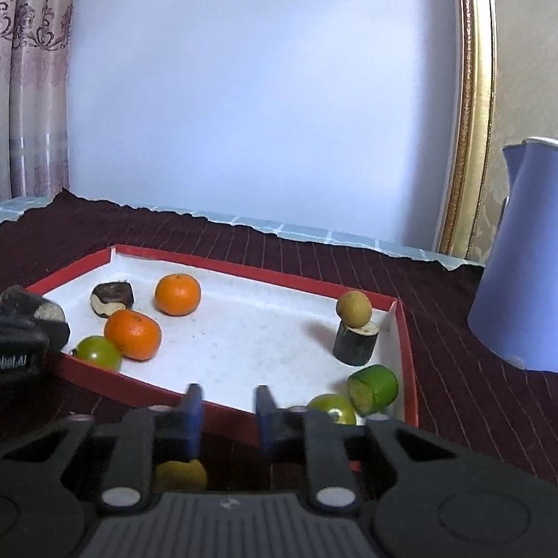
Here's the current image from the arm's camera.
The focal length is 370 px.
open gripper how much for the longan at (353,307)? 3 cm
